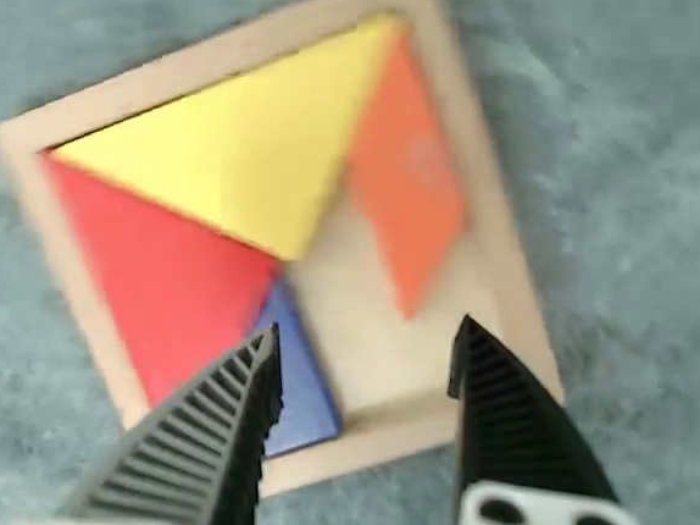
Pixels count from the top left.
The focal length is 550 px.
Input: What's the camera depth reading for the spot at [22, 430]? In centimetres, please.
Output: 16.4
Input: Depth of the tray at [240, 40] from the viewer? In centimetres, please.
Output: 14.1
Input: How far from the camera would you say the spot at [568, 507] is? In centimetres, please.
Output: 7.5
